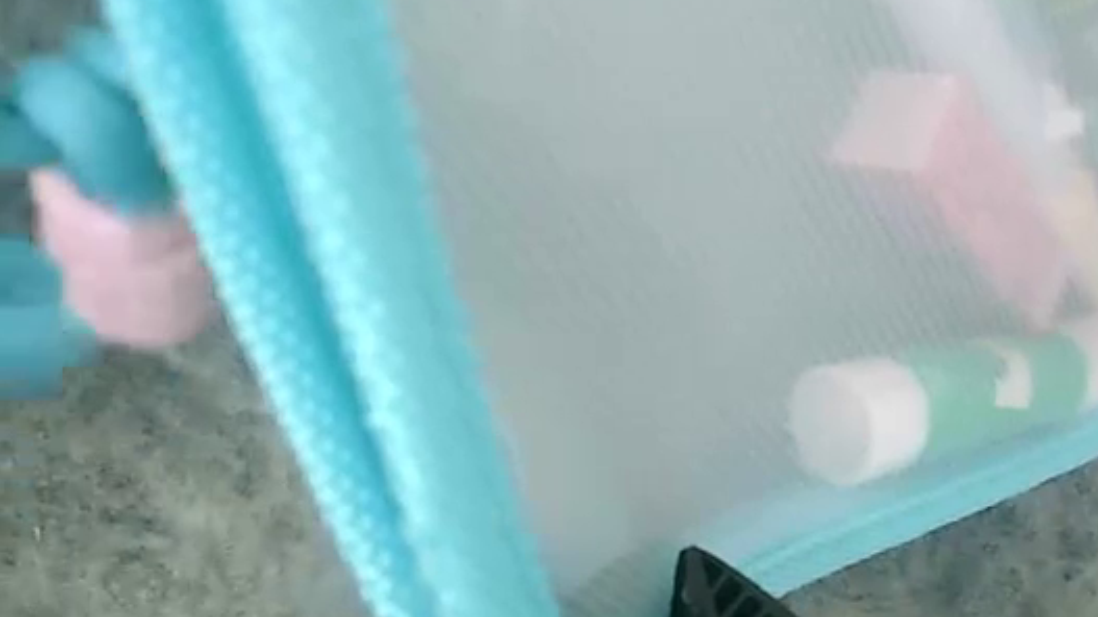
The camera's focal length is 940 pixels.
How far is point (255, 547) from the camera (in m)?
0.186
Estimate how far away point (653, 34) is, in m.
0.163
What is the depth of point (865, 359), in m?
0.176
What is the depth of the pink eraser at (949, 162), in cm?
18.8
